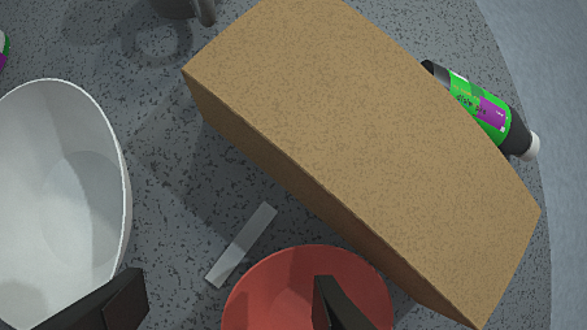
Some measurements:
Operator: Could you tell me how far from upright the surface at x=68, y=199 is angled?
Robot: 90 degrees
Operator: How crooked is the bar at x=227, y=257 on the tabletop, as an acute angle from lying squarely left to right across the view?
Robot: 53 degrees
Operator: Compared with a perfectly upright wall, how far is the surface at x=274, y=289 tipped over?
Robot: 44 degrees
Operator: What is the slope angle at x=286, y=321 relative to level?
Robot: 0 degrees
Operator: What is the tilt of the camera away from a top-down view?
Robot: 13 degrees
